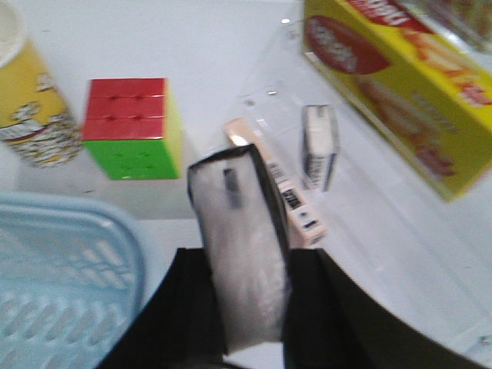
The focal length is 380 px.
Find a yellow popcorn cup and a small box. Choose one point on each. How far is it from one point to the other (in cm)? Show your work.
Yellow popcorn cup: pixel (38, 127), depth ~ 41.1 cm
Small box: pixel (132, 127), depth ~ 40.4 cm
Offset in the image plane ~ 10.2 cm
Depth offset = 41.1 - 40.4 = 0.7 cm
Distance = sqrt(offset in the image plane**2 + depth offset**2) = sqrt(10.2**2 + 0.7**2) = 10.2 cm
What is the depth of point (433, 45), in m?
0.263
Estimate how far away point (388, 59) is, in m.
0.276
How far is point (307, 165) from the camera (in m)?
0.348
